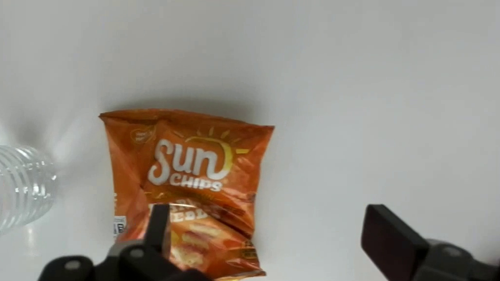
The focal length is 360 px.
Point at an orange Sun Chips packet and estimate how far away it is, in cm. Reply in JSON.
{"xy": [189, 192], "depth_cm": 27.0}
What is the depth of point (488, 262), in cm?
29.0
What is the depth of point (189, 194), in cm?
27.0
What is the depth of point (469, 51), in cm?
27.0
